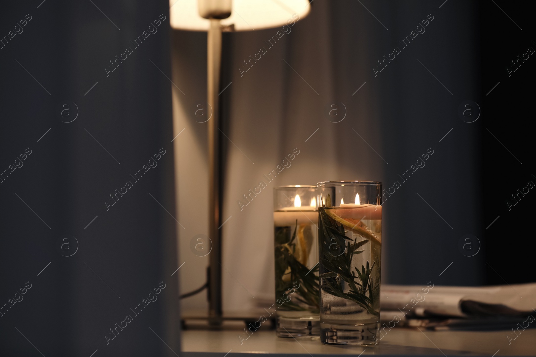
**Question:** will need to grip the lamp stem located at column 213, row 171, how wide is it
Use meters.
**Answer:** Maybe 0.013 m.

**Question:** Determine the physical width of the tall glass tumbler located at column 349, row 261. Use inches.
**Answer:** Looks like 2.2 in.

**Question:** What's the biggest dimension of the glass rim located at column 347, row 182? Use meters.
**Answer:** I'd guess 0.062 m.

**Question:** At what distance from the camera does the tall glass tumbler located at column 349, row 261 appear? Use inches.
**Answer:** About 26.3 in.

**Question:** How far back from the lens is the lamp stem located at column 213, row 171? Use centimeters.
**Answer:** 84.7 cm, roughly.

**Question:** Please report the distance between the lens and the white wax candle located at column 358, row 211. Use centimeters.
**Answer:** Its depth is about 67.0 cm.

